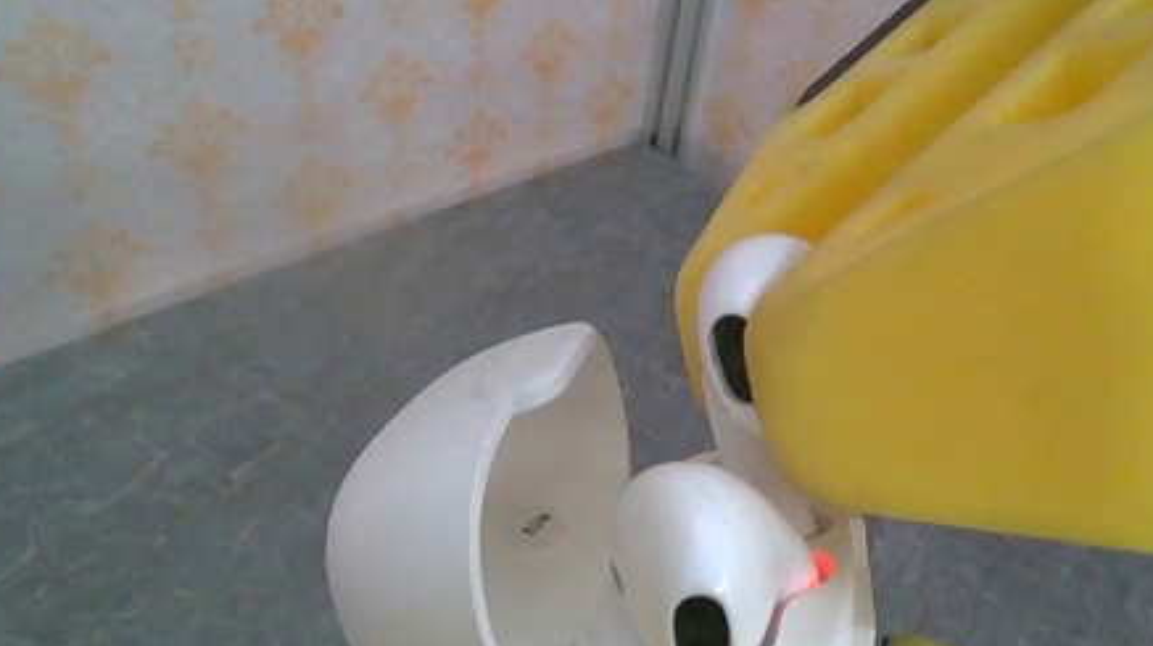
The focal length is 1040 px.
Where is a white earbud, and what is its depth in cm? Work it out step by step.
Location: (708, 560)
Edges: (618, 510), (771, 627)
Size in pixels = sqrt((771 - 618)^2 + (627 - 510)^2) = 193 px
Real size ≈ 1.3 cm
Distance = focal length * real size / size in pixels = 1040 * 1.3 / 193 = 7.0 cm
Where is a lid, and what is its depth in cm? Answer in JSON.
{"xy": [468, 544], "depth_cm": 7.4}
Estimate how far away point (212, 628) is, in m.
0.47
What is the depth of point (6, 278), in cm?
57.1
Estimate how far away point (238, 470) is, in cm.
55.0
